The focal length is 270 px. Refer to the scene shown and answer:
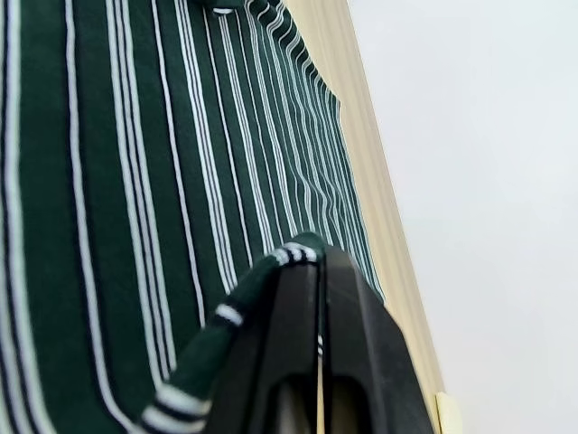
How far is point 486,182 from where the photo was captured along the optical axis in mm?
581

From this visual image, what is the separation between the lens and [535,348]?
54.0 cm

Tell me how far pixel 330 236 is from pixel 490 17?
65.6 cm

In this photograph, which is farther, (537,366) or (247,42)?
(537,366)

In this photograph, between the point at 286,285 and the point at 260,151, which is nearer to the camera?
the point at 286,285

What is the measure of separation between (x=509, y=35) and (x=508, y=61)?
5.4cm

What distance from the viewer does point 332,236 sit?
0.976 ft

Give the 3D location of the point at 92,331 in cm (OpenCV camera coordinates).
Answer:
(-8.0, 4.0, 11.0)

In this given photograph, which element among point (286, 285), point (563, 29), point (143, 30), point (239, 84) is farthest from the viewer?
point (563, 29)

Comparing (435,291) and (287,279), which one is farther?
(435,291)

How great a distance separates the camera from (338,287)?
6.7 cm

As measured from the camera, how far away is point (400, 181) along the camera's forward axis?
65.5 cm

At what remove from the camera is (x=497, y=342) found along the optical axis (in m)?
0.569

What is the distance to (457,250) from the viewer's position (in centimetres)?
60.4

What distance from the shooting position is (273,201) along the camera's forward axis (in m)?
0.214

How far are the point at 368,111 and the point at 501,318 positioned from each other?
52.2 centimetres

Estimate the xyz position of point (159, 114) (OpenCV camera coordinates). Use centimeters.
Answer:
(-6.9, -6.1, 14.3)

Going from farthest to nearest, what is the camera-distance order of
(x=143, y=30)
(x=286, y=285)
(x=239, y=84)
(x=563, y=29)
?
(x=563, y=29)
(x=239, y=84)
(x=143, y=30)
(x=286, y=285)

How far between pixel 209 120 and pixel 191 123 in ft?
0.052

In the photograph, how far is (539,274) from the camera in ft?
1.770

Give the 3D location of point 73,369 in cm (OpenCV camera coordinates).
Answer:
(-8.3, 5.2, 10.3)

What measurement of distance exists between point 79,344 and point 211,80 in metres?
0.166

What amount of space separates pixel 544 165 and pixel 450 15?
384 millimetres
